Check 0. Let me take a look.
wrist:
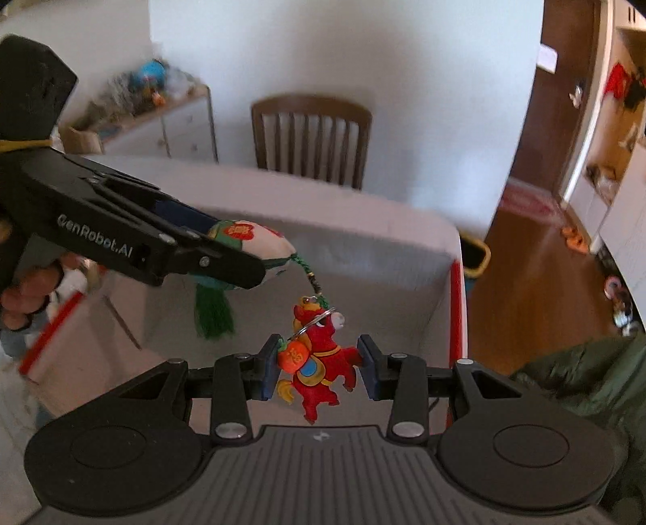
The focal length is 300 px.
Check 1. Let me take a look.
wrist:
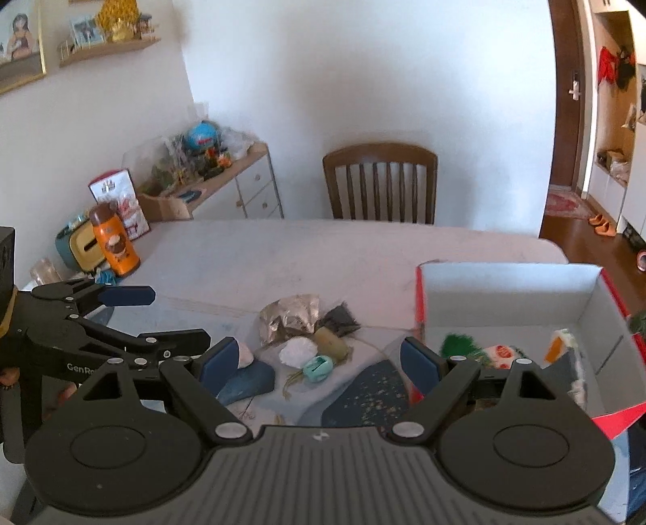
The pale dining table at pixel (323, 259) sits 58.3 centimetres from the camera.
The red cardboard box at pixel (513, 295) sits 34.3 centimetres from the camera.
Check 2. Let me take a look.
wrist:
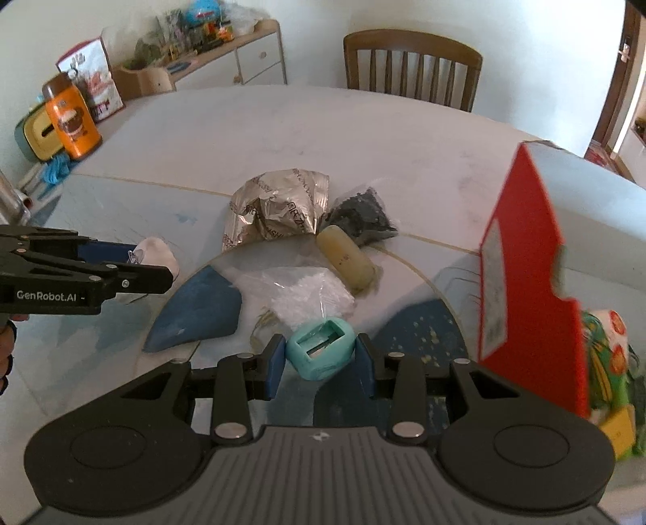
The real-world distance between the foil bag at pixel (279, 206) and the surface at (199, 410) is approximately 16.0 centimetres.
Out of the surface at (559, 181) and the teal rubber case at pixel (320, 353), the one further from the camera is the surface at (559, 181).
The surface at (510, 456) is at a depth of 4.2 centimetres.
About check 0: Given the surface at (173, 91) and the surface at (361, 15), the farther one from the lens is the surface at (173, 91).
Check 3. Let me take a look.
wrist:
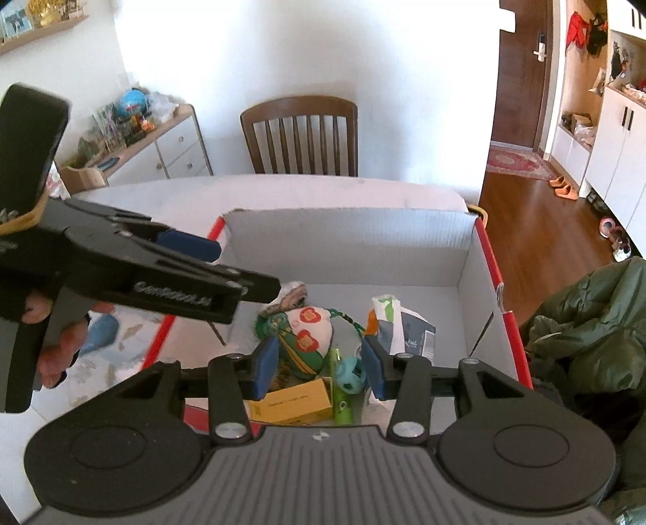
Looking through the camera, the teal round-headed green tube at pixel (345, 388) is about 24.9 centimetres away.
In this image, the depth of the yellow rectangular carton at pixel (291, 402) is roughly 24.1 centimetres.
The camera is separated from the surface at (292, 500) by 3.8 centimetres.
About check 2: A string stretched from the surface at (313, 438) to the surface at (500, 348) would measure 14.4 centimetres.
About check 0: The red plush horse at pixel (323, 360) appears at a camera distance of 12.4 centimetres.
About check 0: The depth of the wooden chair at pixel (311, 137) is 106.3 centimetres.
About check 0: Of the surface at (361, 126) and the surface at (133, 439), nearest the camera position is the surface at (133, 439).
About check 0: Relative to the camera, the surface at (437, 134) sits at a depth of 97.7 centimetres.
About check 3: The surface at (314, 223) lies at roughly 31.9 centimetres from the camera.
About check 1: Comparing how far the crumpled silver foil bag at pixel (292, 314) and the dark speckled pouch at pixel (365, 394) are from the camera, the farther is the crumpled silver foil bag.
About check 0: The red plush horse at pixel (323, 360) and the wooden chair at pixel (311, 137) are 108.0 centimetres apart.
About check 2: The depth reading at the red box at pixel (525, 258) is 14.0 centimetres.
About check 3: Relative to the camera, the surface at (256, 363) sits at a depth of 9.6 centimetres.
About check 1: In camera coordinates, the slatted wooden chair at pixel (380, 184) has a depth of 119.9 centimetres.
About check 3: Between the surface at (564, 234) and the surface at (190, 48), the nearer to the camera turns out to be the surface at (190, 48).
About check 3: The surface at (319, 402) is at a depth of 24.0 centimetres.
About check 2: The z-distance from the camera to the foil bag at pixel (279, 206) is 22.7 centimetres.
